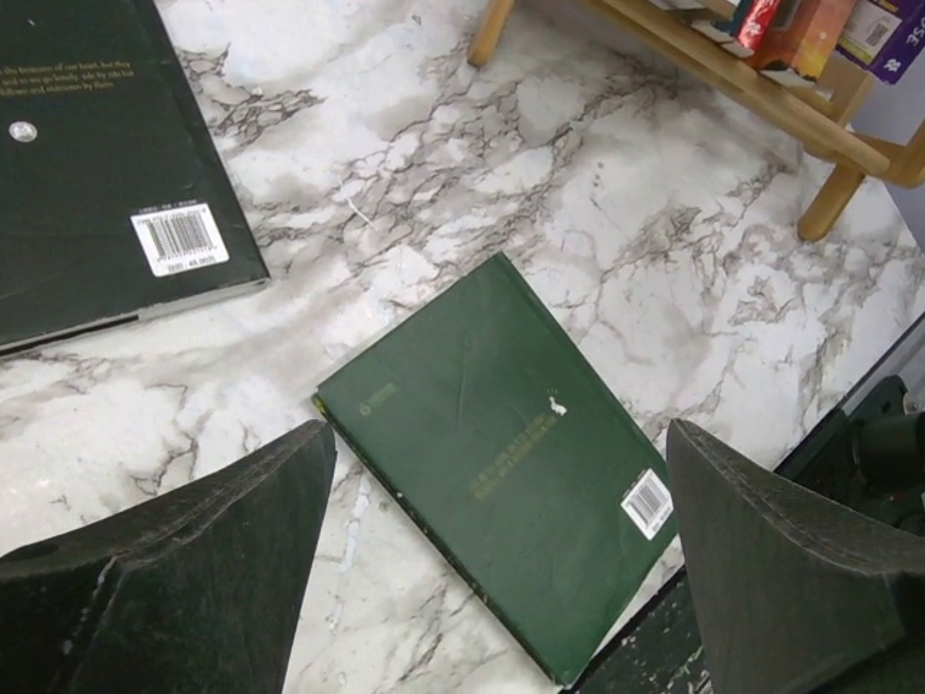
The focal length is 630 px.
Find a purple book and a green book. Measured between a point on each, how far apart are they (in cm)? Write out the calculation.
Purple book: at (891, 29), depth ≈ 40.8 cm
Green book: at (479, 415), depth ≈ 36.2 cm
Difference in the image plane ≈ 36.6 cm
Depth difference = 40.8 - 36.2 = 4.6 cm
Total distance = √(difference in the image plane² + depth difference²) = √(36.6² + 4.6²) = 36.9 cm
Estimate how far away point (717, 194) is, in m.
0.54
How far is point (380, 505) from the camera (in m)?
0.34
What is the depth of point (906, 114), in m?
0.67
